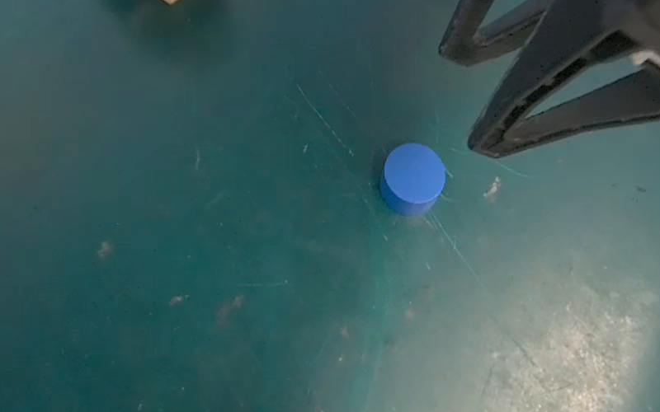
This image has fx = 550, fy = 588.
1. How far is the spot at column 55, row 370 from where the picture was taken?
about 23.7cm
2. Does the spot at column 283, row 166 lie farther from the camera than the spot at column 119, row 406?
yes
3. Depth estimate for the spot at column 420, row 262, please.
about 26.4cm
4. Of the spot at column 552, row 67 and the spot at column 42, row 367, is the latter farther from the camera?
yes
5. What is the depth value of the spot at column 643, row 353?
about 25.8cm
